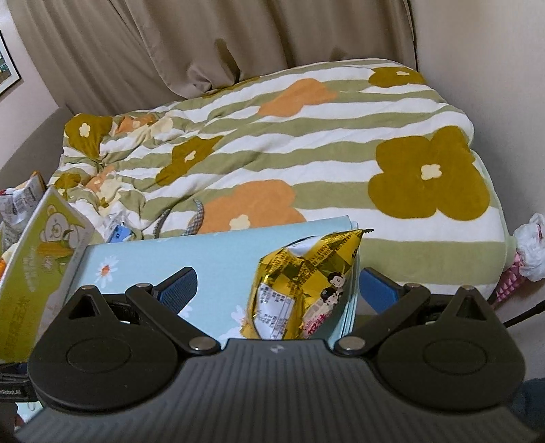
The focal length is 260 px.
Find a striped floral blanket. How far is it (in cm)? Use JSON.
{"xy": [290, 143], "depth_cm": 66.9}
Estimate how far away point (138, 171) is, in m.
0.836
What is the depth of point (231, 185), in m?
0.620
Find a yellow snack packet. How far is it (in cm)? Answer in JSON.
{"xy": [306, 283], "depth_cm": 15.8}
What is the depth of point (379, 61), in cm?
91.2
